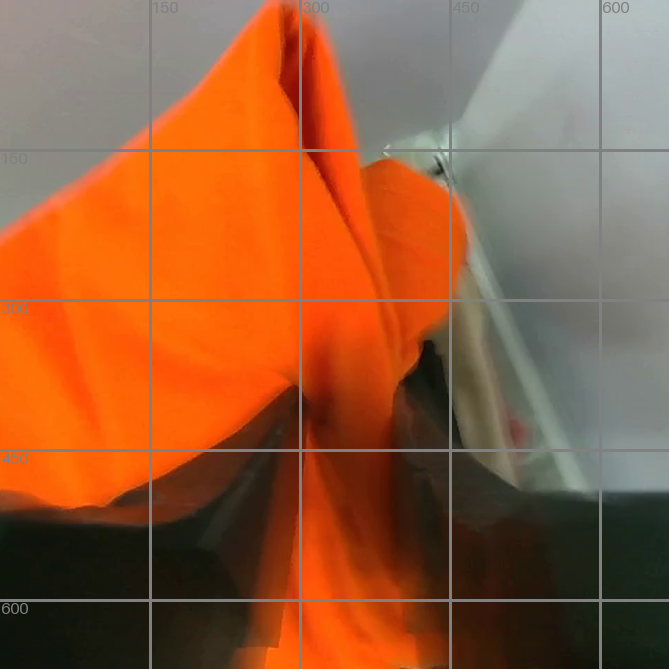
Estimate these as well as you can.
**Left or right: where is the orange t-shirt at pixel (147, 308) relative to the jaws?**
Left.

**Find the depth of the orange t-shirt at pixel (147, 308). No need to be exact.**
16 centimetres.

